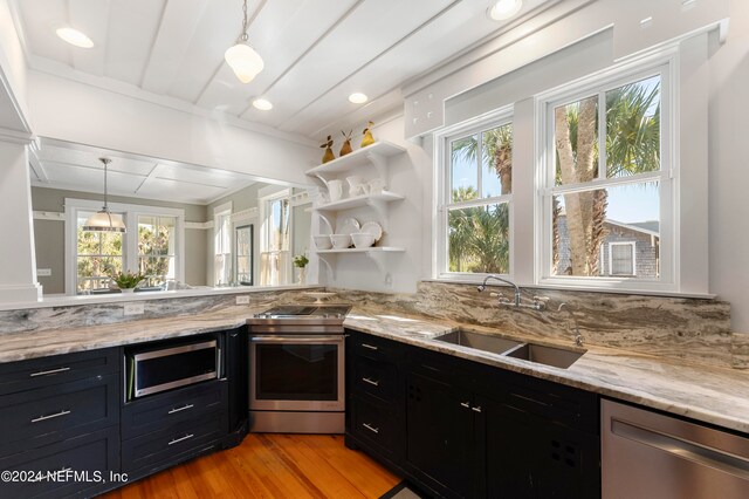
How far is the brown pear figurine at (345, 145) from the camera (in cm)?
312.7
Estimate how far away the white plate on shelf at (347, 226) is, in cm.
332.4
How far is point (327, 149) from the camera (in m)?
3.323
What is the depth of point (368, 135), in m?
2.885
